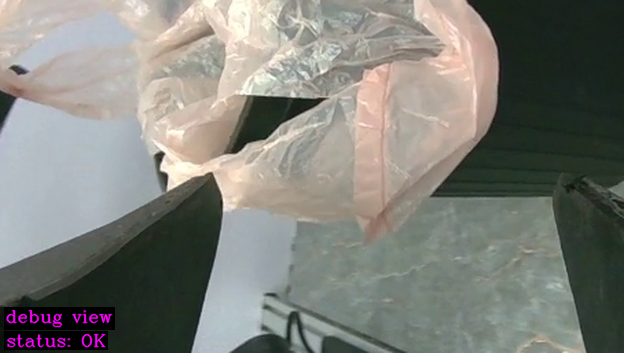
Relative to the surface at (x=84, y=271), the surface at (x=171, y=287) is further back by 0.030 m.
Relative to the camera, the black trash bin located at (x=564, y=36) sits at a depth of 0.276 m.
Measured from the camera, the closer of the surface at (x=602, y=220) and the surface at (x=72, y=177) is the surface at (x=602, y=220).
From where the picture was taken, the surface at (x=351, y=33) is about 0.155 m away.
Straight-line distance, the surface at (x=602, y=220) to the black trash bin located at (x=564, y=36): 0.194 m.
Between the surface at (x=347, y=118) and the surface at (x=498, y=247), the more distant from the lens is the surface at (x=498, y=247).
